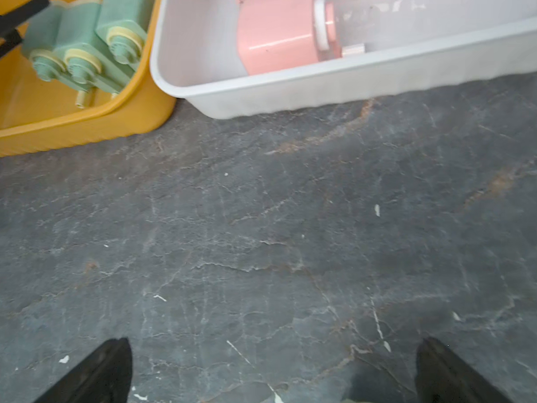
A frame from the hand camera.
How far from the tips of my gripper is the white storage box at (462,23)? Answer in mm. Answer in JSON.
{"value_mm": 292}
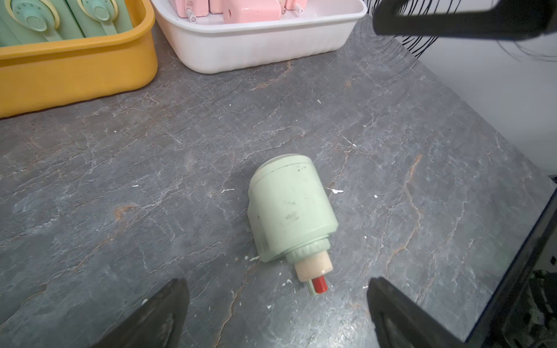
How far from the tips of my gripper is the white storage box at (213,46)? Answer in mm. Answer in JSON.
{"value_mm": 265}
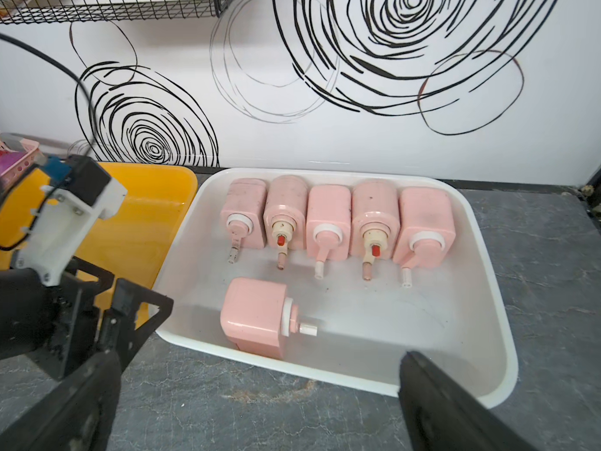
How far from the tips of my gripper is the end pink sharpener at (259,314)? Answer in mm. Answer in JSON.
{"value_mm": 203}
